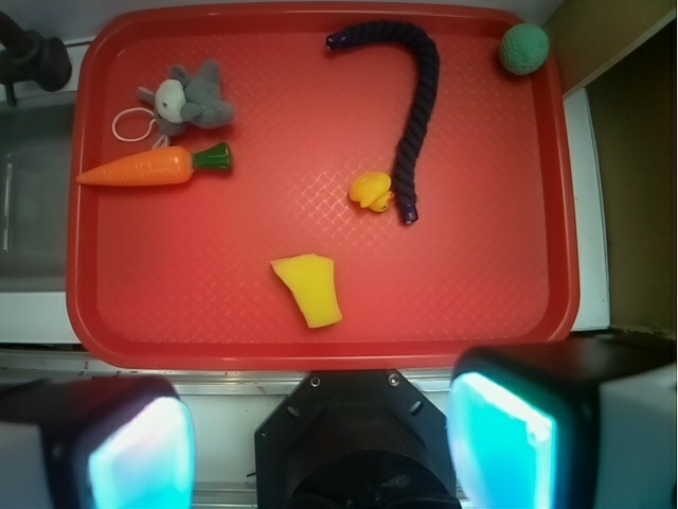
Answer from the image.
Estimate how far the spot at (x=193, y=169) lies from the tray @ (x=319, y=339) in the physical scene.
~173mm
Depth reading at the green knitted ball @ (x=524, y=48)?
~276mm
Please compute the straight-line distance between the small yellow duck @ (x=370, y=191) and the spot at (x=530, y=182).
~144mm
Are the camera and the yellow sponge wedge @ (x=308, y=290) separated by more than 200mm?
yes
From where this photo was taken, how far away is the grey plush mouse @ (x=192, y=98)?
~276mm
